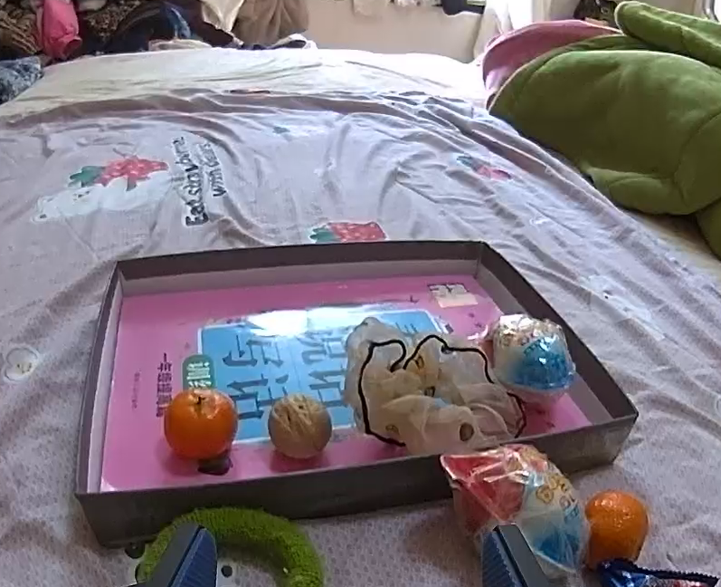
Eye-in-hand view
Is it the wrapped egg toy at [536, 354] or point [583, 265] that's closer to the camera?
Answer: the wrapped egg toy at [536, 354]
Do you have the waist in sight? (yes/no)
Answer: no
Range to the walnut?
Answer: 26.7 centimeters
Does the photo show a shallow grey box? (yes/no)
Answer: yes
